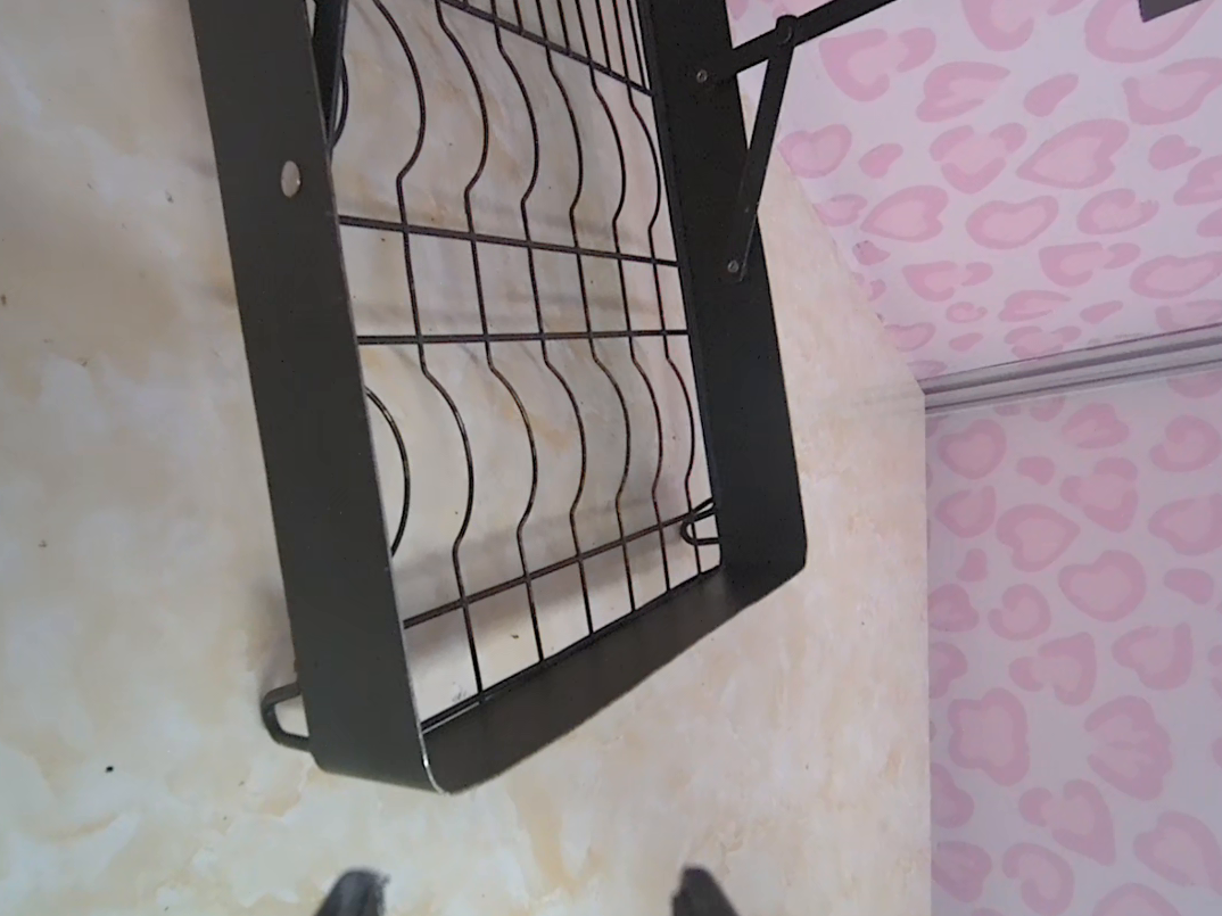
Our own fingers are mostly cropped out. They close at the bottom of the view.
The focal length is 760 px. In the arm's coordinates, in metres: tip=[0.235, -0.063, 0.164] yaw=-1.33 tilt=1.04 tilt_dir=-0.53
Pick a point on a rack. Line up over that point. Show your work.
Rack: pixel (286, 269)
Spot straight below the gripper: (56, 774)
Gap right in the image ≈ 0.024 m
Gap up in the image ≈ 0.121 m
Image right, in the arm's axes = (cos(yaw), sin(yaw)) = (cos(-1.33), sin(-1.33)) = (0.238, -0.971)
Image up, in the arm's axes = (-sin(yaw), cos(yaw)) = (0.971, 0.238)
Move = gap right × image right + gap up × image up = 0.024 × (0.238, -0.971) + 0.121 × (0.971, 0.238) = (0.123, 0.005) m
Target = tip + move = (0.235, -0.063) + (0.123, 0.005) = (0.358, -0.058) m
Length of the move = √(0.123² + 0.005²) = 0.123 m
Lined up already (within 0.02 m)? 0.123 ≥ 0.02, so no
